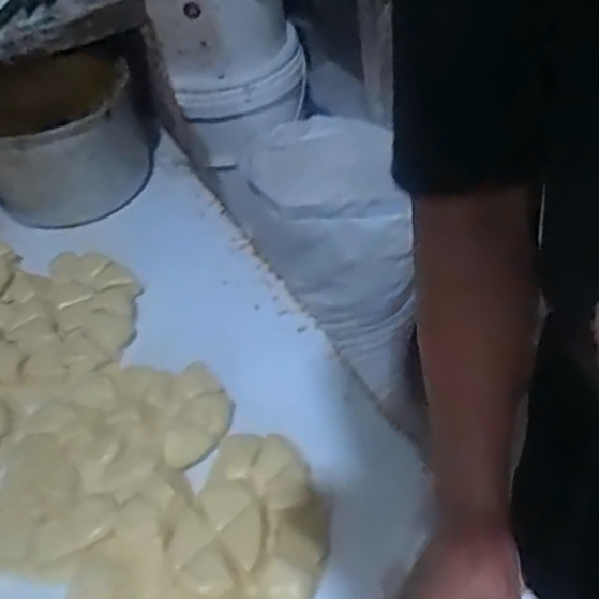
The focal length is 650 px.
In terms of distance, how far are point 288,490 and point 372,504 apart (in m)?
0.117

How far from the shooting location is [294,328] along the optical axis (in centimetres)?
71.9

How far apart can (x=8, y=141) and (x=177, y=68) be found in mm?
428

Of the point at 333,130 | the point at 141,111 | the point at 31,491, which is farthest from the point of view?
the point at 333,130

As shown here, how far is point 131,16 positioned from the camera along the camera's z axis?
843mm

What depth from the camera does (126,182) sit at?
0.909 meters

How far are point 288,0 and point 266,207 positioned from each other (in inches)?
16.93

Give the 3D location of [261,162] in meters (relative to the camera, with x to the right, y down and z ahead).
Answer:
(-0.067, -0.255, 1.243)

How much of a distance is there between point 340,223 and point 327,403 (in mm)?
490

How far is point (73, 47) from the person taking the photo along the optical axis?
2.801ft

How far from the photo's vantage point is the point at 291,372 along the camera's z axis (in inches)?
27.63

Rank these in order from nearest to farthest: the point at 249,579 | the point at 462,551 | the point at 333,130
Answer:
the point at 462,551 → the point at 249,579 → the point at 333,130

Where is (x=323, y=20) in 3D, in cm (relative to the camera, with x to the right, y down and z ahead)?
(5.4, -59.4, 142.6)

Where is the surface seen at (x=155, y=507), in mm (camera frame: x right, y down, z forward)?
(-121, 177, 557)

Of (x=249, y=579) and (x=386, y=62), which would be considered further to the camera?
(x=386, y=62)

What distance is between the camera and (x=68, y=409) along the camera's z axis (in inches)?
26.10

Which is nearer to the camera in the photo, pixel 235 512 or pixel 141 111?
pixel 235 512

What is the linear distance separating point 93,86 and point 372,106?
19.33 inches

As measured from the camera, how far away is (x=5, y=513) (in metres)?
0.580

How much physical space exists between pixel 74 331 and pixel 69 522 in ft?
0.750

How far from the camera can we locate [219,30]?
1.173m

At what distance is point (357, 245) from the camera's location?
44.36 inches

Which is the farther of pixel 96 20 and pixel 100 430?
pixel 96 20
